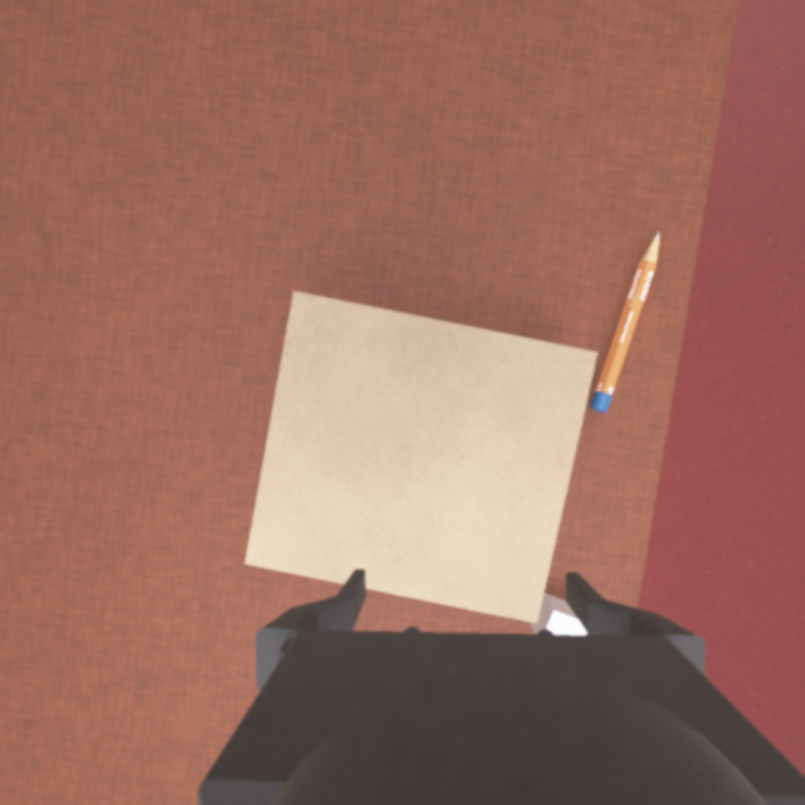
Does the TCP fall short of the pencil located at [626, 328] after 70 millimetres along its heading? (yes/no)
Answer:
yes
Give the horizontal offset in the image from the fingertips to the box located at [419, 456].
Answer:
Estimate: 21 millimetres to the left.
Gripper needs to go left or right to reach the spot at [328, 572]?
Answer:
Left for the spot at [328, 572].
